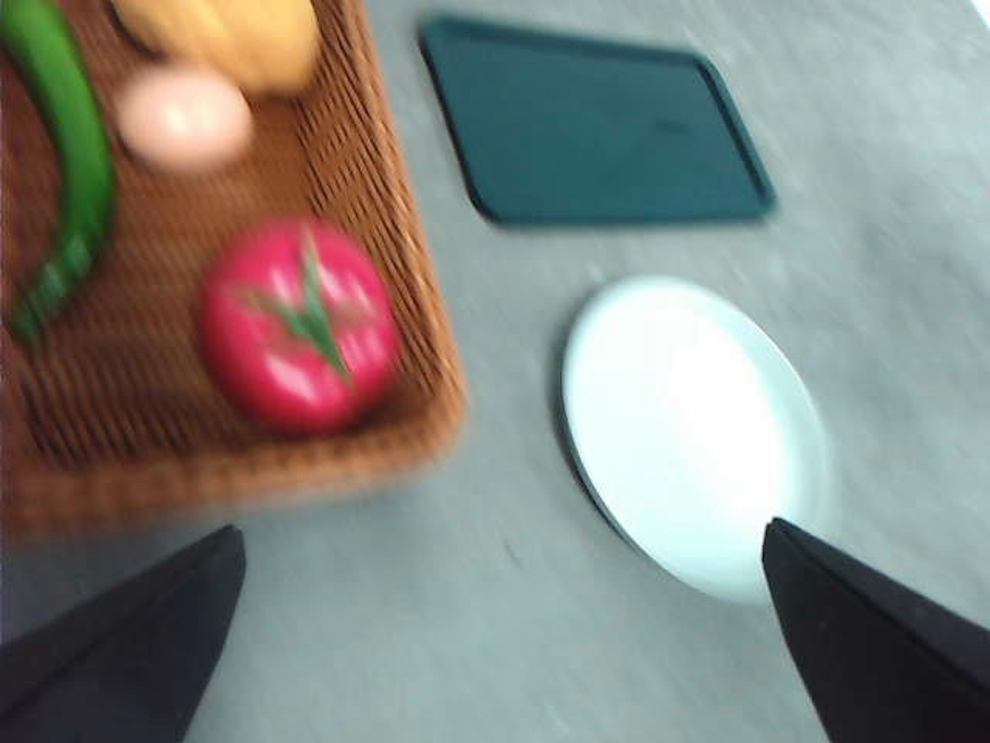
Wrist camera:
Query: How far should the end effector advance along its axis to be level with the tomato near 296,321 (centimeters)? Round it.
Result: The tomato near 296,321: 16 centimeters.
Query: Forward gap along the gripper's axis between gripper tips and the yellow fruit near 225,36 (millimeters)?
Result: Roughly 263 millimeters.
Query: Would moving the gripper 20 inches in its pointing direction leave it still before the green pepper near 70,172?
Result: nope
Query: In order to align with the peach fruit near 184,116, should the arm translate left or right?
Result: Looks like left.
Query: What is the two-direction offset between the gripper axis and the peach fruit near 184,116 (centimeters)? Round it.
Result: The alignment correction needed for the peach fruit near 184,116 in the gripper frame is 15 centimeters to the left and 7 centimeters up.
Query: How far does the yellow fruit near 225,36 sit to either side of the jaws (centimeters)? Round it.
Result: Around 13 centimeters to the left.
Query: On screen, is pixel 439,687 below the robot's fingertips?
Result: Yep.
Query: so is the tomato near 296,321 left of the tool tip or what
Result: yep
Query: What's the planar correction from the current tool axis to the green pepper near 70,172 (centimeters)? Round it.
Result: You'd move 19 centimeters to the left and 5 centimeters up.
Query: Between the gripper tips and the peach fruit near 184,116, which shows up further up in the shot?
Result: The peach fruit near 184,116 is further up in the shot.
